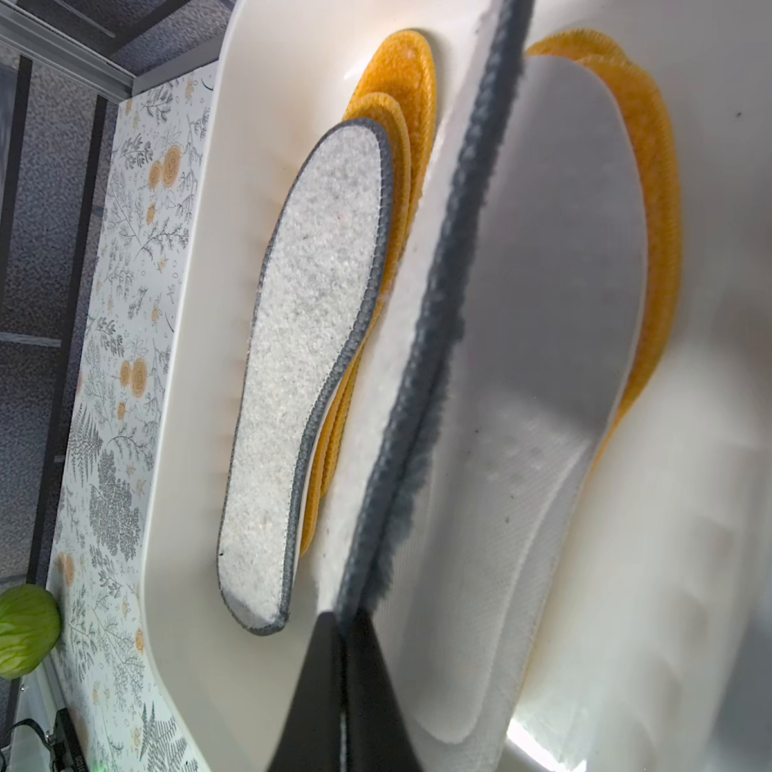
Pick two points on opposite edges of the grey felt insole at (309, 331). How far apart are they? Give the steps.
Physical size ≈ 26.1 cm
Edges: (250, 630), (352, 120)
Apparent size = √((352 - 250)² + (630 - 120)²) = 520 px
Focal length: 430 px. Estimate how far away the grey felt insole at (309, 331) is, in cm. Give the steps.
Depth = focal length · physical size / apparent size = 430 · 26.1 / 520 = 21.6 cm
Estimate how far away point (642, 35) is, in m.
0.151
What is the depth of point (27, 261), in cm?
57.7
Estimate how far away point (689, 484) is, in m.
0.138
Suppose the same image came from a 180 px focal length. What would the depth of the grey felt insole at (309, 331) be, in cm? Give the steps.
Depth = focal length · physical size / apparent size = 180 · 26.1 / 520 = 9.0 cm
